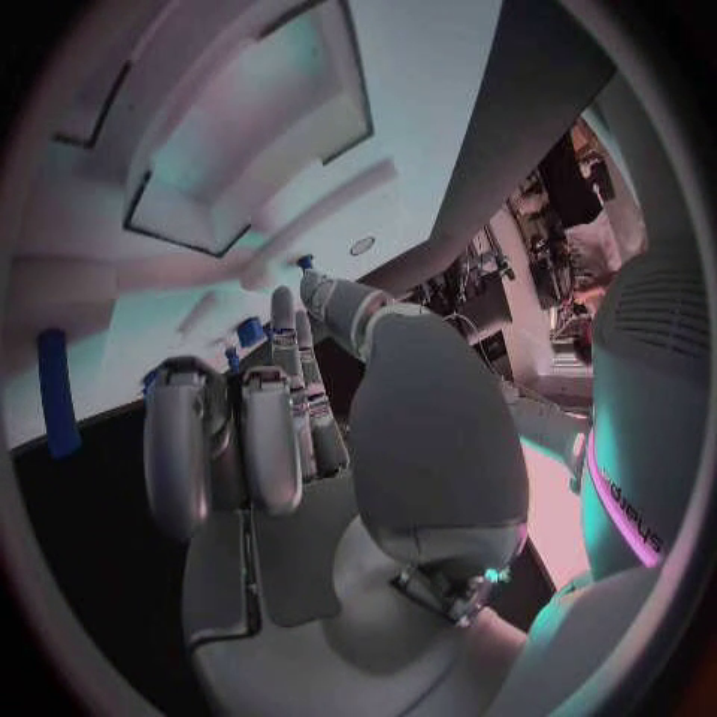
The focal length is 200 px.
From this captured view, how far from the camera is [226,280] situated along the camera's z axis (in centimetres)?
10.6

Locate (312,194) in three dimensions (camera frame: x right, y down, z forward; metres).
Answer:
(-0.020, -0.063, 0.084)

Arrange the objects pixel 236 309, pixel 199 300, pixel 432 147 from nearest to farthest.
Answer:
pixel 432 147
pixel 199 300
pixel 236 309

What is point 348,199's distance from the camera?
9.6cm

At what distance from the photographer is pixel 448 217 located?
0.631ft

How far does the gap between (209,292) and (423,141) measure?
0.465 feet

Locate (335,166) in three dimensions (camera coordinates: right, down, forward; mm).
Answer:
(-8, -68, 74)

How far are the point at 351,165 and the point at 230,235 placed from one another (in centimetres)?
6.0

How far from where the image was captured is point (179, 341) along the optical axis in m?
0.130

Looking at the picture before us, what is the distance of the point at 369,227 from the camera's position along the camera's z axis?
0.138 m

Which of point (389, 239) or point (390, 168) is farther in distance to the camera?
point (389, 239)

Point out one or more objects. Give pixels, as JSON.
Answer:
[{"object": "blue peg", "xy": [59, 392]}]

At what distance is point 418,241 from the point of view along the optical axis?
0.737ft

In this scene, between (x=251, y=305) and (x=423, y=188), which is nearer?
(x=423, y=188)

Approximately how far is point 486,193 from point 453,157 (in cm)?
11.5

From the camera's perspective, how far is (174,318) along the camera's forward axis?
0.102 metres

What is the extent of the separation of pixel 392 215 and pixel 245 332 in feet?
0.478

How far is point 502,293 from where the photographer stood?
48.80 inches
